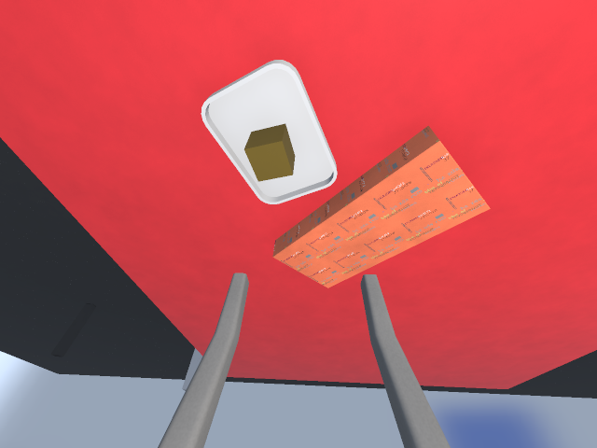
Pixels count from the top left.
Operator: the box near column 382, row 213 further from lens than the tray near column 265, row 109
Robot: yes
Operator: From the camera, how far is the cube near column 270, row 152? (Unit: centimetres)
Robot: 22.9cm, roughly.
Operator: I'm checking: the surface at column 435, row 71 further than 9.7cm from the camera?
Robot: yes
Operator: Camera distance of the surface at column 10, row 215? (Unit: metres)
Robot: The camera is 1.519m from the surface at column 10, row 215.
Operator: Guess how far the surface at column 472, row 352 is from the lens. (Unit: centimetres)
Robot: About 65.2cm.
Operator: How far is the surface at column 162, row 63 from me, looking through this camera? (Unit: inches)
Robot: Roughly 8.6in from the viewpoint.
